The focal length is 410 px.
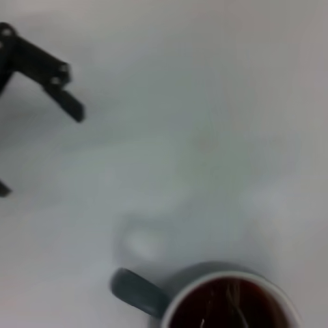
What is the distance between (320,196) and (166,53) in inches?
6.89

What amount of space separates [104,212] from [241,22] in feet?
0.68

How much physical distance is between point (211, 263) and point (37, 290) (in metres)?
0.13

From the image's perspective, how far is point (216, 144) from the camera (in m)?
0.34

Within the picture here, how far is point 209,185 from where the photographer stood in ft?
1.09

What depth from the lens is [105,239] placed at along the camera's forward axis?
0.32 metres

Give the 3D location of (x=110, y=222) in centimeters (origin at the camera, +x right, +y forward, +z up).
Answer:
(-4.2, 32.1, -4.6)

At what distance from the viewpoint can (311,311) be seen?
30.9cm

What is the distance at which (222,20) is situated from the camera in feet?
1.22

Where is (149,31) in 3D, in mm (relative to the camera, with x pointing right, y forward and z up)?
(-13, 366, 116)

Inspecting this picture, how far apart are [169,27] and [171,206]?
16.0 centimetres

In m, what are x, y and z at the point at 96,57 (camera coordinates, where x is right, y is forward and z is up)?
(-0.058, 0.358, 0.092)

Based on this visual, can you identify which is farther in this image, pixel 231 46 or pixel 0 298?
pixel 231 46

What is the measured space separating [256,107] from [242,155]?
1.75 inches

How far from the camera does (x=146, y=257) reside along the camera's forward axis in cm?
31.5

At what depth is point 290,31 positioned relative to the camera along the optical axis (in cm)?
36.9

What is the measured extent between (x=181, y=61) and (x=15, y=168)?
0.17 meters

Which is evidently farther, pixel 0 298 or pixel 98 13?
pixel 98 13

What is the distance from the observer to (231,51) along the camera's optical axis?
1.191 ft

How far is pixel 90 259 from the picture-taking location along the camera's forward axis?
12.33 inches
